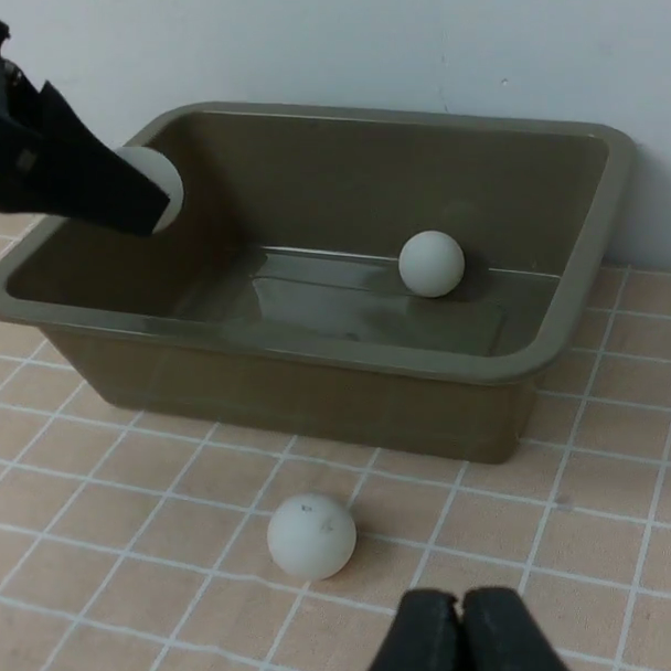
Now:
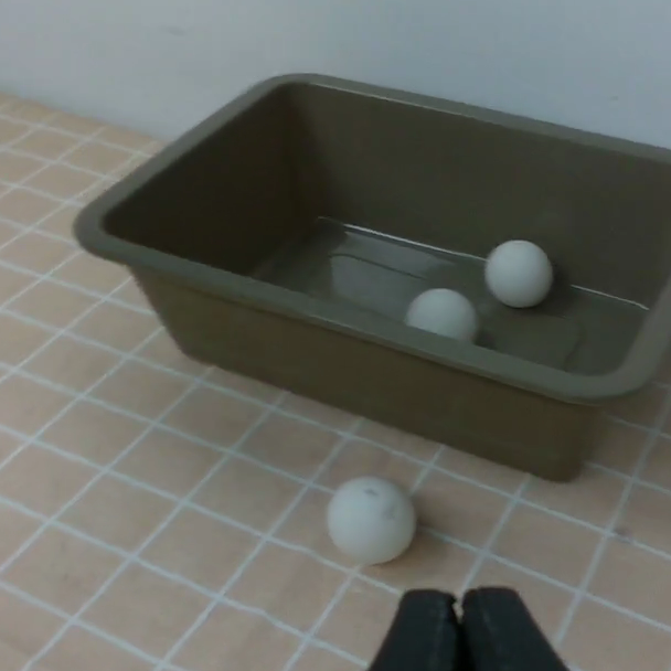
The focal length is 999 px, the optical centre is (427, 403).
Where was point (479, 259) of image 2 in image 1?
[393, 259]
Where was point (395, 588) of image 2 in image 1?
[347, 599]
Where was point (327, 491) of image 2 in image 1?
[267, 515]
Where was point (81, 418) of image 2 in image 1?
[13, 487]
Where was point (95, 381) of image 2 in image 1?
[23, 447]
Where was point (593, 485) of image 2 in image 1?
[529, 460]
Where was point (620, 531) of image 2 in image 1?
[561, 500]
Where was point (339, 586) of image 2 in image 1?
[289, 608]
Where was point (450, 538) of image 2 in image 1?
[394, 538]
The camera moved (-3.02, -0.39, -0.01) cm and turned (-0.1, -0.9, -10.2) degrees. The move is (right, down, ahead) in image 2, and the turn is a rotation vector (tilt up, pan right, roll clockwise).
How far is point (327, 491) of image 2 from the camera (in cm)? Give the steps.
In image 1: (267, 515)
Lens distortion: small
With the camera's turn undone = (267, 515) rotated by (0.1, 0.9, 10.2) degrees = (266, 484)
Shift in x = 266 − 327 = -61 px
Pixels from centre = 266 − 427 = -161 px
Depth = (focal length × move right − pixels from centre × move ahead) / shift = (999 × (-3.02) − (-161) × (-0.01)) / (-61) = (-3016.98 − 1.61) / (-61) = -3018.59 / (-61) = 49.5 cm
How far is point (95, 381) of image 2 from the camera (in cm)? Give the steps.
In image 1: (23, 447)
Lens distortion: small
With the camera's turn undone = (23, 447) rotated by (0.1, 0.9, 10.2) degrees = (40, 375)
Shift in x = 40 − 95 = -55 px
Pixels from centre = 40 − 427 = -387 px
Depth = (focal length × move right − pixels from centre × move ahead) / shift = (999 × (-3.02) − (-387) × (-0.01)) / (-55) = (-3016.98 − 3.87) / (-55) = -3020.85 / (-55) = 54.9 cm
